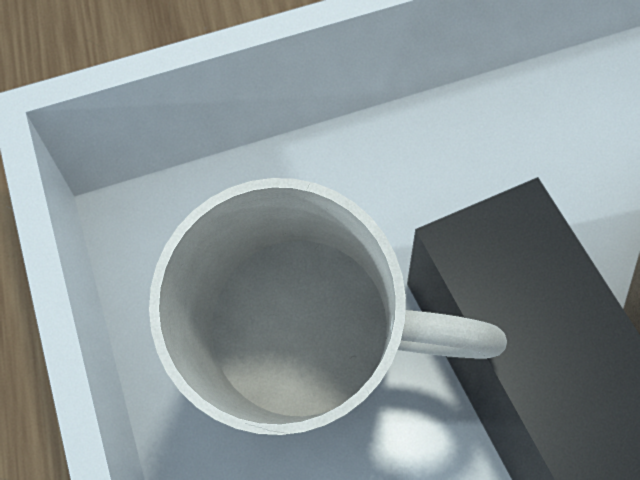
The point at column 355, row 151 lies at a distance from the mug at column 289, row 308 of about 102 millimeters.
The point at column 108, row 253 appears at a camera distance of 416 millimeters.
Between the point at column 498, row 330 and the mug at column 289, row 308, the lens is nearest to the point at column 498, row 330.
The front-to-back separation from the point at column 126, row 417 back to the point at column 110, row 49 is 94 millimeters.
